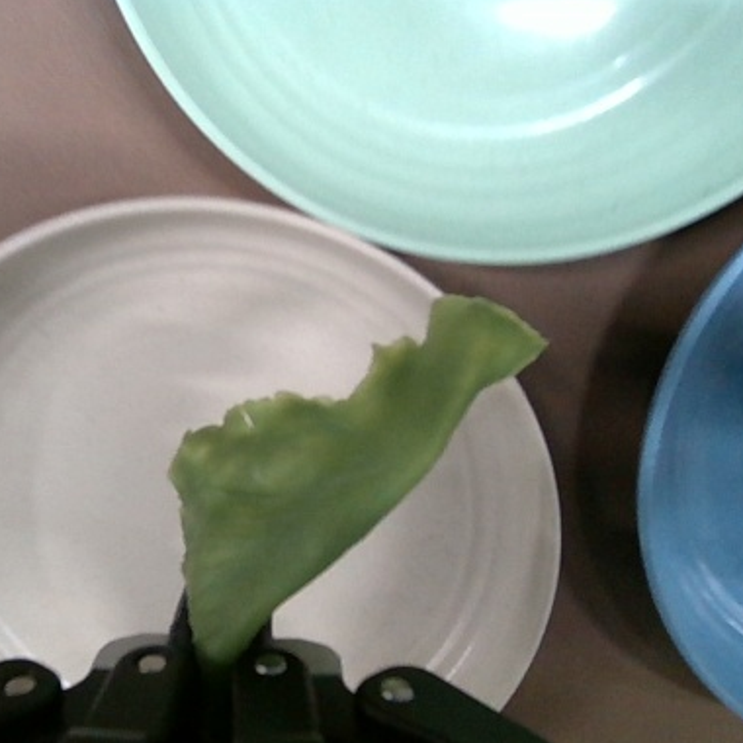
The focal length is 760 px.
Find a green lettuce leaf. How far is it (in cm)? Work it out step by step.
Location: (282, 483)
Endpoints: (184, 571), (472, 298)
Span in pixels = √((472 − 184)² + (571 − 298)²) = 397 px
Real span ≈ 7.2 cm
Depth = focal length × real span / span in pixels = 760 × 7.2 / 397 = 13.8 cm
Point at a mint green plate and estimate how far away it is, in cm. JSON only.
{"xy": [481, 63], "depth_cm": 19.0}
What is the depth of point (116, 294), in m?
0.210
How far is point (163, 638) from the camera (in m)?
0.134
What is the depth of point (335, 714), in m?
0.113
